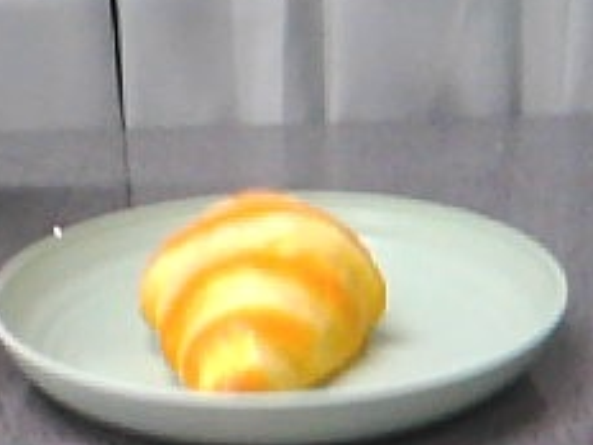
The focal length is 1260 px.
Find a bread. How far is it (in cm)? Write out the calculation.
Location: (264, 295)
Edge pixels: (169, 364), (352, 233)
Span in the image = √((352 − 169)² + (364 − 233)²) = 225 px
True span ≈ 7.5 cm
Depth = focal length × true span ÷ span in the image = 1260 × 7.5 ÷ 225 = 42.0 cm
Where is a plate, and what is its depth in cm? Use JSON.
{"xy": [474, 290], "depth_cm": 46.8}
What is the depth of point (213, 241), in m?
0.416
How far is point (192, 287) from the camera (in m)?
0.405
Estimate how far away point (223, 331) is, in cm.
38.5
